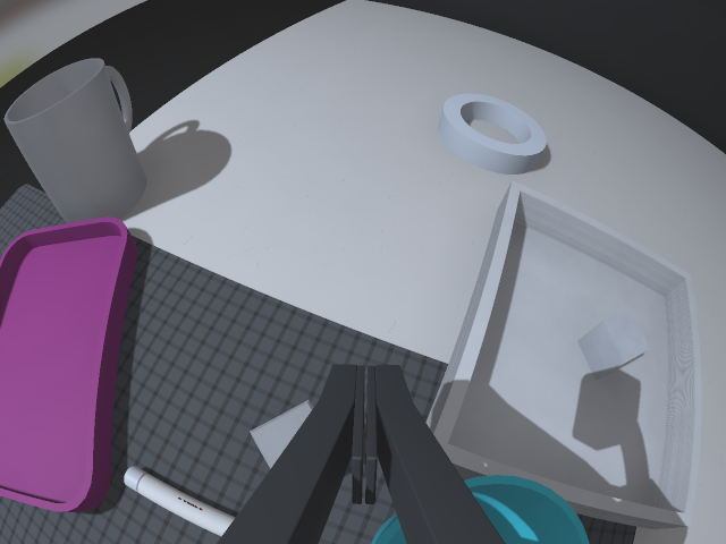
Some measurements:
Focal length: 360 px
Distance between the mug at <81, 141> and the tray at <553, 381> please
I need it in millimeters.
348 mm.

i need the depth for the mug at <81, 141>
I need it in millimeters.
182 mm.

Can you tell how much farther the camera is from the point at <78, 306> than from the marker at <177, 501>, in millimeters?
61 mm.

